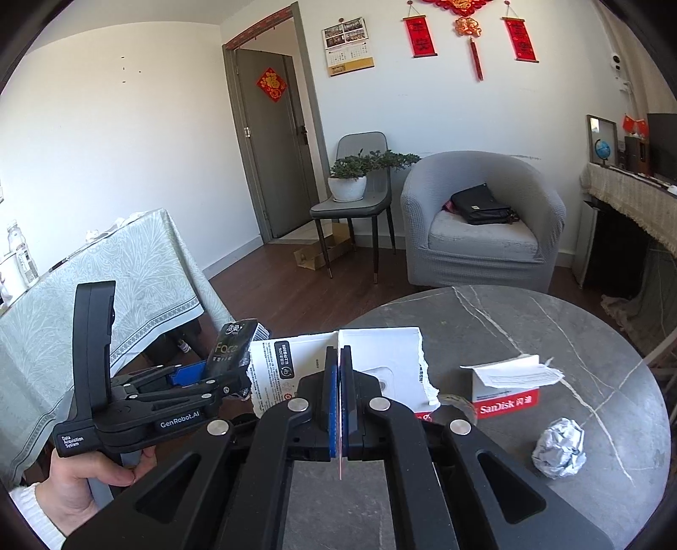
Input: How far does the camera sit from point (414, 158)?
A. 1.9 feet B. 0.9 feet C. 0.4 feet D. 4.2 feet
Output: D
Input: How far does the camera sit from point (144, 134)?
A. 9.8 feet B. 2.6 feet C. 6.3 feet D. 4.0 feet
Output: D
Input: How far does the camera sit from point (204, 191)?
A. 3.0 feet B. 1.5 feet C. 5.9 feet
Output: C
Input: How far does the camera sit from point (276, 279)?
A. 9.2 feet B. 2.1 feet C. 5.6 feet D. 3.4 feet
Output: C
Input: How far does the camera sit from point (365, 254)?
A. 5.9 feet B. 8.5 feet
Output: A
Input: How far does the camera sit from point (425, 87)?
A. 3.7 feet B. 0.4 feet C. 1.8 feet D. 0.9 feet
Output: A
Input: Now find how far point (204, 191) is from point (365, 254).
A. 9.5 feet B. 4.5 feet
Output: B
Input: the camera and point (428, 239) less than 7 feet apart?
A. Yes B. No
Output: A
